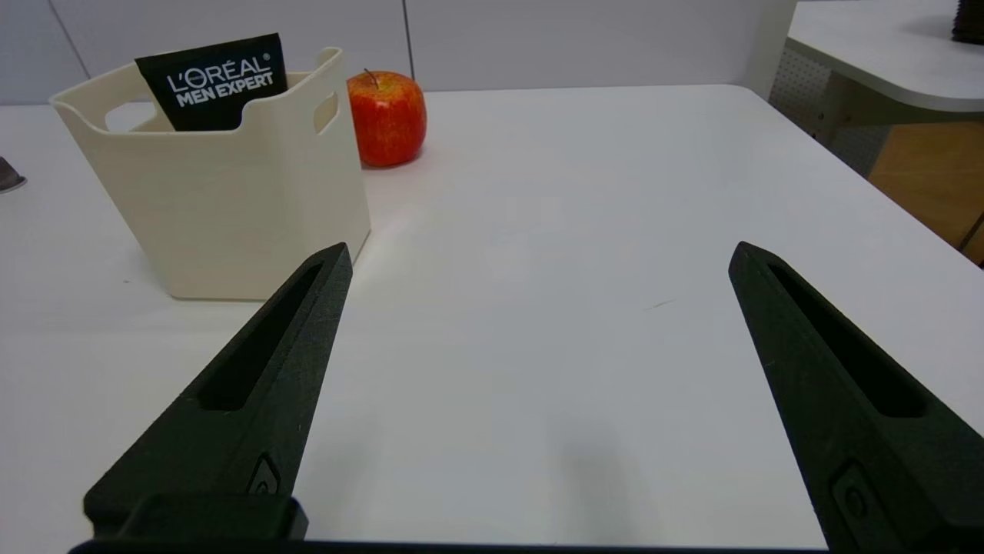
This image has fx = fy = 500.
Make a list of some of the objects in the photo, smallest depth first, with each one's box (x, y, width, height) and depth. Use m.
1. cream plastic bin: [51, 48, 319, 251]; 0.245 m
2. black L'Oreal package: [135, 33, 152, 98]; 0.273 m
3. red apple: [347, 70, 80, 97]; 0.404 m

